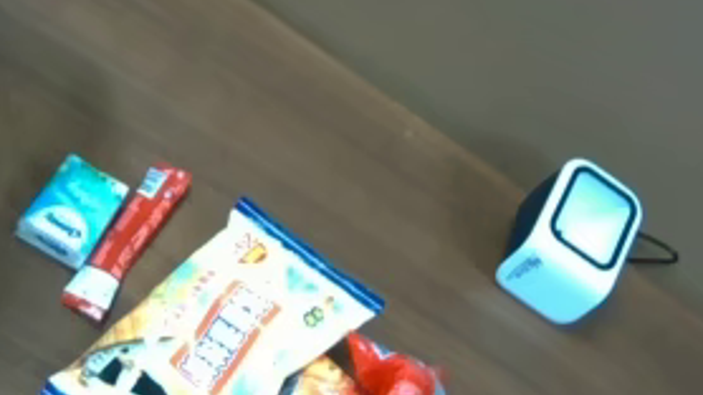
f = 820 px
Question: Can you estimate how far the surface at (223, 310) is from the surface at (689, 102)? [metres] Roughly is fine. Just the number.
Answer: 0.47

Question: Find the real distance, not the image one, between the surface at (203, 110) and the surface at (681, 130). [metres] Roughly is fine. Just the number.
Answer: 0.43

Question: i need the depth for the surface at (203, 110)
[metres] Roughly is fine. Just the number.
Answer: 0.71

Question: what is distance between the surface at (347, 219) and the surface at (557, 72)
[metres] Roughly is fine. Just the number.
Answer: 0.24

